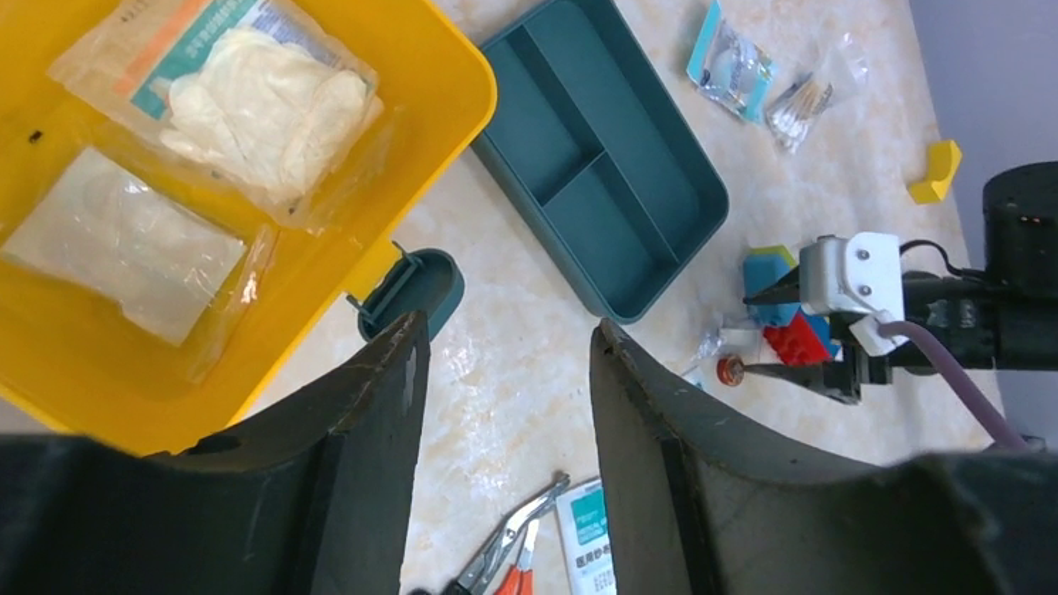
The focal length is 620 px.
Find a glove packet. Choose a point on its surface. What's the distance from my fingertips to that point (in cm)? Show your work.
Where the fingertips would meet: at (504, 334), depth ≈ 14.9 cm
Glove packet: at (247, 91), depth ≈ 28.8 cm
Forward = object depth − fingertip depth = 28.8 − 14.9 = 13.9 cm
Right of the fingertips ≈ -12.1 cm
Down from the fingertips ≈ -9.6 cm
Total distance = √(forward² + right² + down²) = √(13.9² + (-12.1)² + (-9.6)²) = 20.8 cm
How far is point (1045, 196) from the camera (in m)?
0.31
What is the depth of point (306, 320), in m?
0.24
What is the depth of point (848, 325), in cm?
36.6
